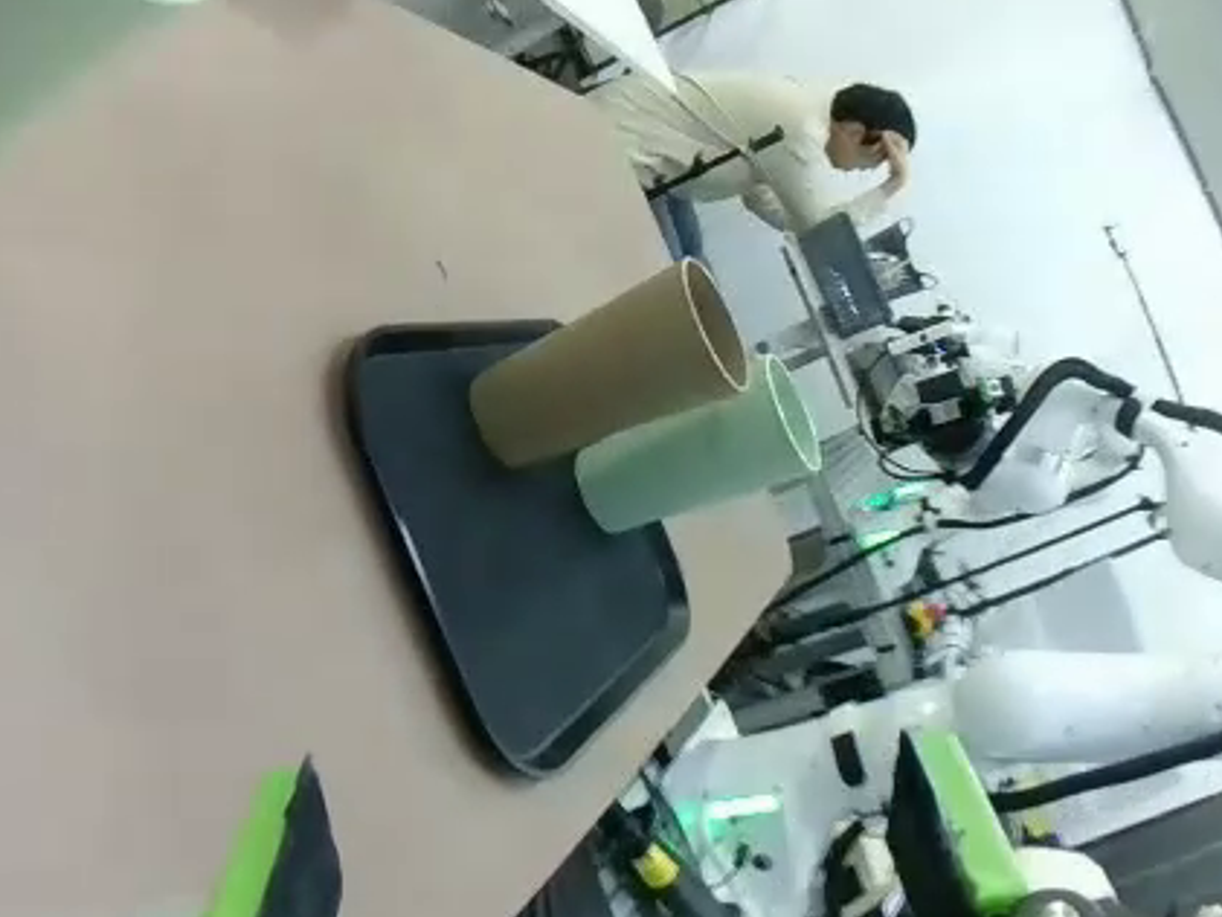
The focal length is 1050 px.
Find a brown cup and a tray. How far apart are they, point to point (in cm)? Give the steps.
Brown cup: pixel (654, 355), depth ≈ 58.3 cm
Tray: pixel (558, 616), depth ≈ 63.7 cm
Offset across the image ≈ 16.6 cm
Depth offset = 63.7 − 58.3 = 5.4 cm
Straight-line distance = √(offset across the image² + depth offset²) = √(16.6² + 5.4²) = 17.5 cm
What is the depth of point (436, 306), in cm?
66.1
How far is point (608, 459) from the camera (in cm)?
72.4
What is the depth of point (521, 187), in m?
0.882
